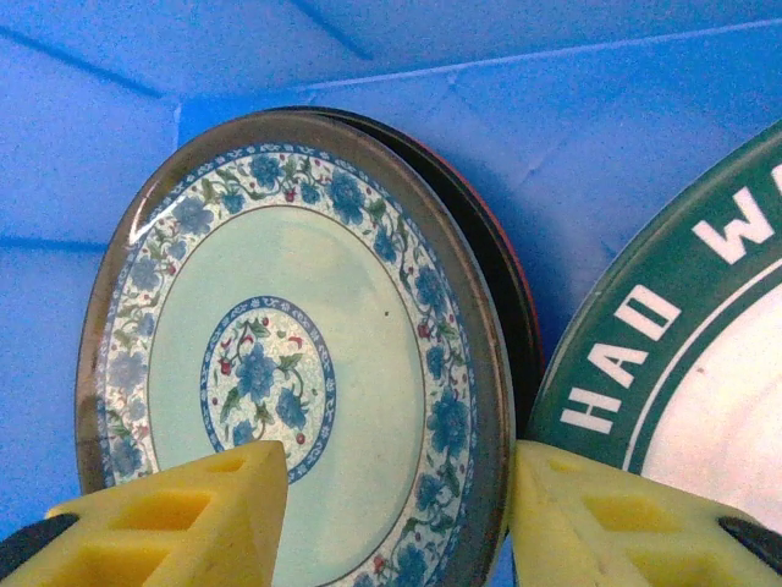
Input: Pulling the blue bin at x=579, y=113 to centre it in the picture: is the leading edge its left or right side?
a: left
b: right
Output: a
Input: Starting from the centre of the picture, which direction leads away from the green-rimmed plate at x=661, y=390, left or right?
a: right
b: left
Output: b
